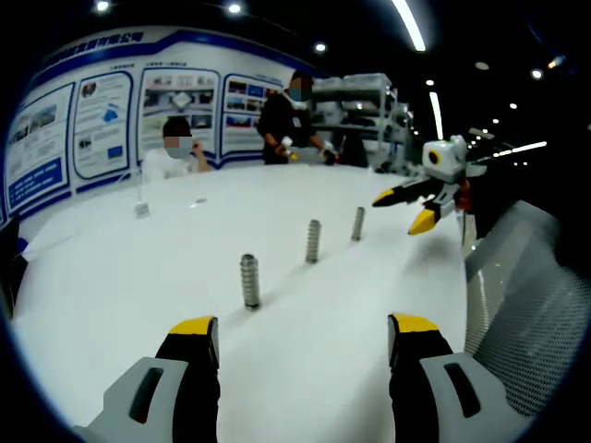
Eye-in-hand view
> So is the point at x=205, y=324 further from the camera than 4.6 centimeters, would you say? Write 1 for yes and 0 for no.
1
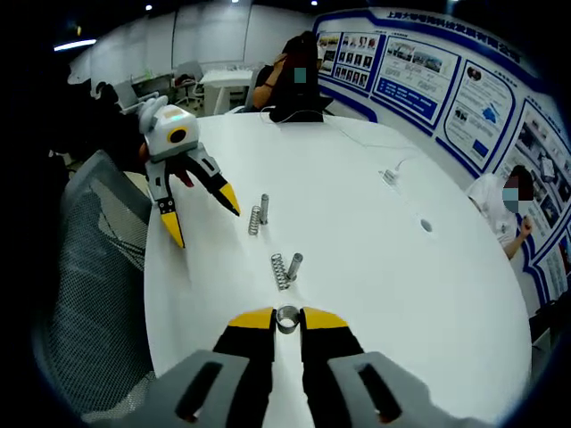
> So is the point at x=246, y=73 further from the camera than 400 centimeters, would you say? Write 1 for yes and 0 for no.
0
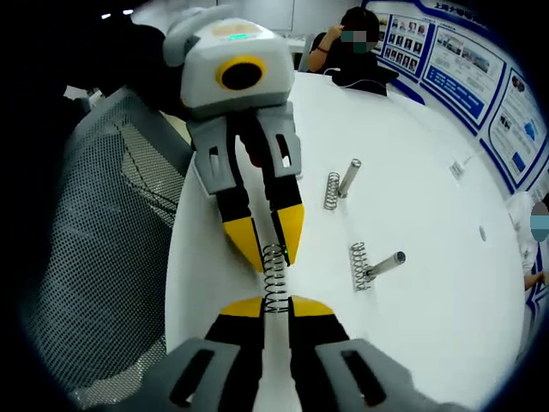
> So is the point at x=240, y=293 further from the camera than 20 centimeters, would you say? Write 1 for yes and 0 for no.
0
